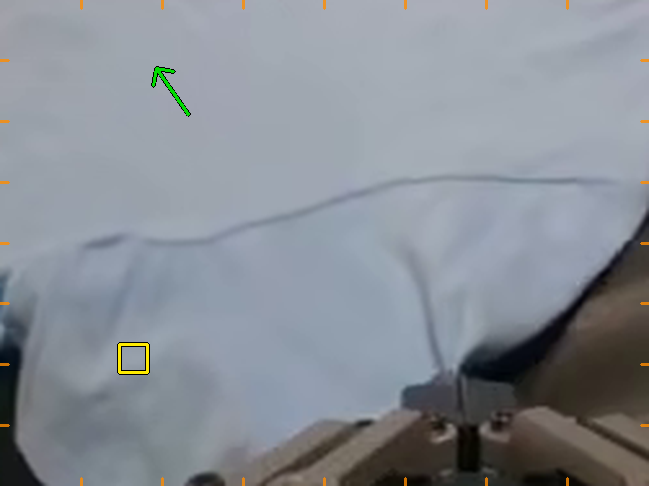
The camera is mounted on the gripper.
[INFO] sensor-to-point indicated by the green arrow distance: 38.2 centimetres
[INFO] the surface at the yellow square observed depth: 27.4 centimetres
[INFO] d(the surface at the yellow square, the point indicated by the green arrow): 15.7 centimetres
